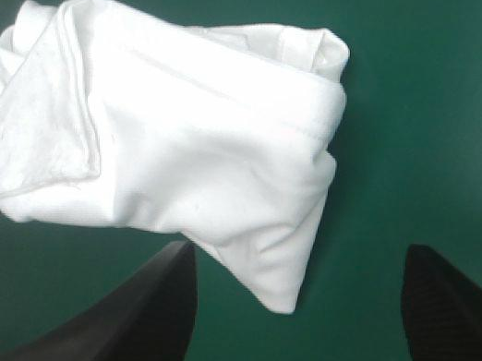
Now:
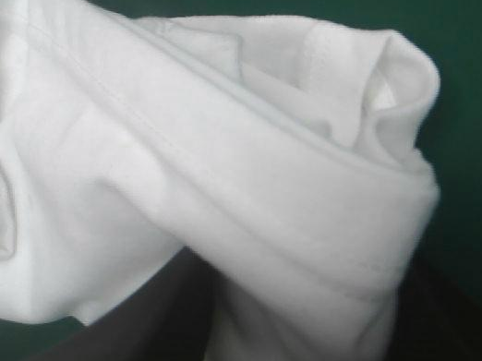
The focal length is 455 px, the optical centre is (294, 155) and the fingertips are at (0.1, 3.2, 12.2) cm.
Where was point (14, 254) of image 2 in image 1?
[100, 173]
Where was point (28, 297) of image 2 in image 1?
[110, 201]
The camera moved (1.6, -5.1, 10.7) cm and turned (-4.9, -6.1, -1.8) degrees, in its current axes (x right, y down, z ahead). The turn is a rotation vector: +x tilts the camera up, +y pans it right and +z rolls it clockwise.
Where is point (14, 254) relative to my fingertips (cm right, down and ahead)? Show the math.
In image 1: (100, 173)
Lens distortion: small
Corrected for the turn = (100, 173) rotated by (4.9, 6.1, 1.8) degrees = (155, 129)
Parallax in x = 155 - 14 = 141 px
Pixels from centre = 155 - 294 = -139 px
Depth = (focal length * move right - pixels from centre * move ahead) / parallax = (455 * 1.6 - (-139) * 10.7) / 141 = (728 - (-1487.3)) / 141 = 2215.3 / 141 = 15.7 cm
Right of the camera: about -9.5 cm
Down from the camera: about 3.4 cm
Offset = (right, down, depth) - fingertips = (-9.5, 3.4, 15.7) - (0.1, 3.2, 12.2) = (-9.6, 0.2, 3.5) cm
Would closing now pinch that exact spot? no
